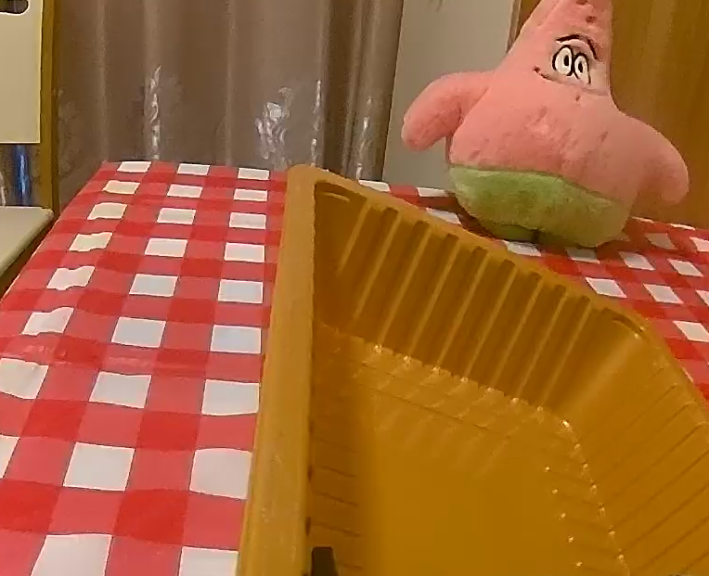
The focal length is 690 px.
the yellow tray at (501, 399) vs point (166, 529) nearer	Point (166, 529)
point (336, 251) depth estimate	0.320 m
further back: point (73, 432) or point (569, 442)	Point (569, 442)
camera-nearest of point (37, 358) and point (566, 526)	Point (566, 526)
camera depth of point (378, 328)	0.333 m
point (73, 432) to the yellow tray at (501, 399) straight line	0.211 m
